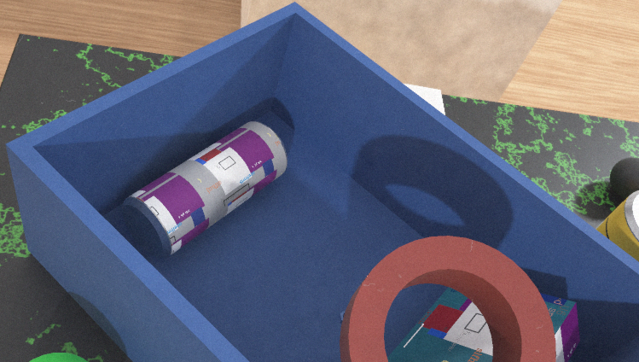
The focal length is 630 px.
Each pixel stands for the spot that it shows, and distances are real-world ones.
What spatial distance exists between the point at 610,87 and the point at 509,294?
6.289 feet

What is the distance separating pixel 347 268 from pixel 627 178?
0.316 metres

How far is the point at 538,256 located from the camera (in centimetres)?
48.5

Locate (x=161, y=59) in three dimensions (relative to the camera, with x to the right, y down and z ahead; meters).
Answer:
(-0.155, -0.119, 0.624)

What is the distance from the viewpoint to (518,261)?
0.501 metres

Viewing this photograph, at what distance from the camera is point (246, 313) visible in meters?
0.476

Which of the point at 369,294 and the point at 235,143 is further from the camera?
the point at 235,143

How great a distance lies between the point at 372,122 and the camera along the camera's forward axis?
0.529m

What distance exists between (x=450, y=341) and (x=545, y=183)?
26.7 cm

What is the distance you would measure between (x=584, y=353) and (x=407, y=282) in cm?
23.9

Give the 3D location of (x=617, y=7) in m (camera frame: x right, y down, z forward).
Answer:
(1.123, -0.655, 2.377)

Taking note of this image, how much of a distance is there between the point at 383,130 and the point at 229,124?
13.8cm

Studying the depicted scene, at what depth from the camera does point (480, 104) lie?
2.292 feet

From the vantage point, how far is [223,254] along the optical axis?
502 millimetres

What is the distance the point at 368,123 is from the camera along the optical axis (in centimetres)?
53.3

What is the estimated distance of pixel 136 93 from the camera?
427 mm

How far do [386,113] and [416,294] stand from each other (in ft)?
0.494

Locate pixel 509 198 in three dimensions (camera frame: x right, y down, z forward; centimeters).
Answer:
(14.3, 1.3, 47.5)

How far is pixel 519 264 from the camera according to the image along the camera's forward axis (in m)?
0.502
